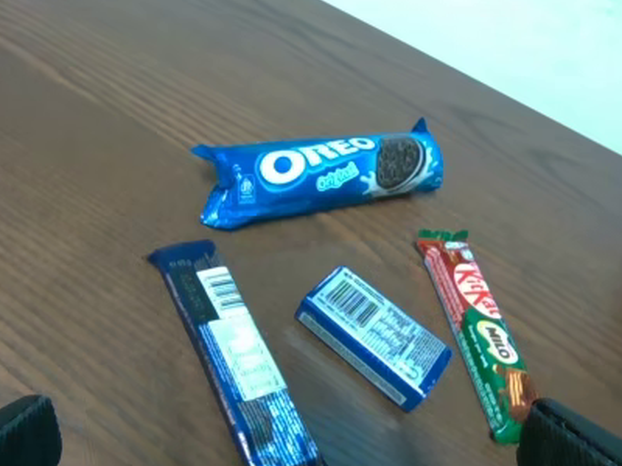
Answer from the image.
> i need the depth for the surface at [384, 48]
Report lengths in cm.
56.1
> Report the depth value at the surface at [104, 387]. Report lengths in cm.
21.5
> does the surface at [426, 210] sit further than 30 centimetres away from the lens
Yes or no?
yes
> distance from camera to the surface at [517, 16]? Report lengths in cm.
55.8
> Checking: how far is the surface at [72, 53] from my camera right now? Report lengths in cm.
37.1
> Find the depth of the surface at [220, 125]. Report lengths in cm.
37.0
